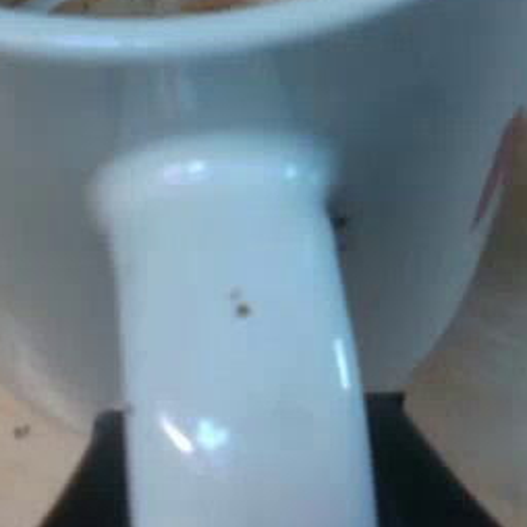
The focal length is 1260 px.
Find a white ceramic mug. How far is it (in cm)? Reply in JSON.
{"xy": [206, 225], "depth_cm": 8.8}
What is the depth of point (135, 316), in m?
0.09
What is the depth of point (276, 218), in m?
0.09
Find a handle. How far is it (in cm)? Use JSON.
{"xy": [247, 453], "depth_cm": 8.0}
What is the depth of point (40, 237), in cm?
10.8
